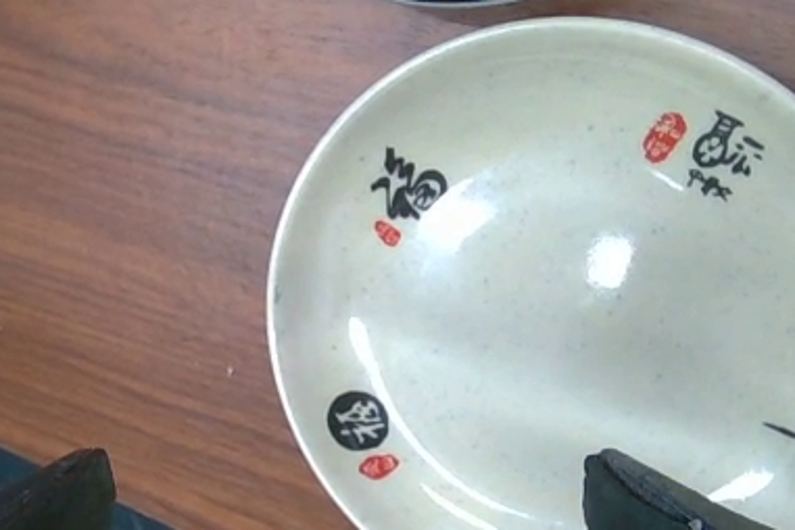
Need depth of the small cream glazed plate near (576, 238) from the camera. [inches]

7.8

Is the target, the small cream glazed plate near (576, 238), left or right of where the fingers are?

right

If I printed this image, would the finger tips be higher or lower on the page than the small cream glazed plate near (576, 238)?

lower

